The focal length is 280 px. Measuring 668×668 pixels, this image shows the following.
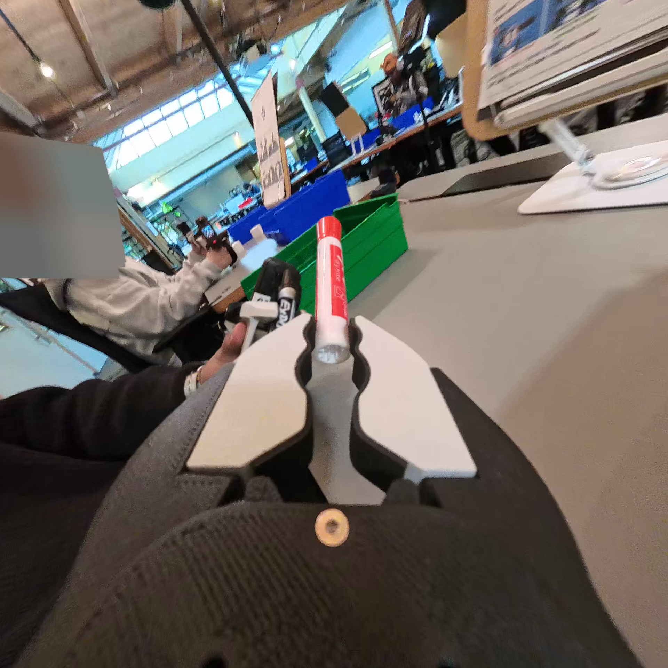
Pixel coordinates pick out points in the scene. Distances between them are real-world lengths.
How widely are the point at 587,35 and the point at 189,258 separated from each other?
47.35 inches

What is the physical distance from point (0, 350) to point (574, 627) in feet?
17.05

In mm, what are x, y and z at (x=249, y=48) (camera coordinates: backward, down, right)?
(-4890, -4975, -1472)

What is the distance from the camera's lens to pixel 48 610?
20.3cm

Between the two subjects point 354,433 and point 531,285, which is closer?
point 354,433

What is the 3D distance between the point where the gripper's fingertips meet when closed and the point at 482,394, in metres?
0.17

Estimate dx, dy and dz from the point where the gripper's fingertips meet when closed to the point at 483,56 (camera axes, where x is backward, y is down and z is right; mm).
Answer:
(-213, -348, 192)

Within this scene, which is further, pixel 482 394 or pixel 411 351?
pixel 482 394

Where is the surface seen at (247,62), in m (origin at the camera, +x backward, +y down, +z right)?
(-4.895, -4.737, -1.510)

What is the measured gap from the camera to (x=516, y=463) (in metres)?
0.07

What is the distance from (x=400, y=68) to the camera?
1.97 metres

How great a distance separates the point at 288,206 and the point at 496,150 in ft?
6.69

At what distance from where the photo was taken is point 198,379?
34.0cm

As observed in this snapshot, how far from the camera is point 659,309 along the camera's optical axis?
8.88 inches

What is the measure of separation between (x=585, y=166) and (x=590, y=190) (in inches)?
2.58

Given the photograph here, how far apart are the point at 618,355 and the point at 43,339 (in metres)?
5.66

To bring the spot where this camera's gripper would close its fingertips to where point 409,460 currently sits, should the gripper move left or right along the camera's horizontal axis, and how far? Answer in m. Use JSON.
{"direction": "right", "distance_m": 0.018}

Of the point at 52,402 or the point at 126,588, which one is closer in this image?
the point at 126,588

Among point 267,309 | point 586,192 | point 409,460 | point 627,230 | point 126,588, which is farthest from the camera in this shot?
point 586,192

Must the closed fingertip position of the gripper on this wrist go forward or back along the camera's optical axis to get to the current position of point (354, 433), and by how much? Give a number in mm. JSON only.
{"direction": "back", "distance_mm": 72}

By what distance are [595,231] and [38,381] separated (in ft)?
16.28

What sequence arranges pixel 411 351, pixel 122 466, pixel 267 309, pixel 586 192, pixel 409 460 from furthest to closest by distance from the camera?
pixel 586 192
pixel 122 466
pixel 267 309
pixel 411 351
pixel 409 460

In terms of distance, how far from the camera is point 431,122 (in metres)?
1.87

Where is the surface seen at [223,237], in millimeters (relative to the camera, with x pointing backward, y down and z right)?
(-1044, -358, -410)

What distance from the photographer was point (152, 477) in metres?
0.06

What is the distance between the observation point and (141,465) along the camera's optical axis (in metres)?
0.06

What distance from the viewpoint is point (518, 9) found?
321 millimetres
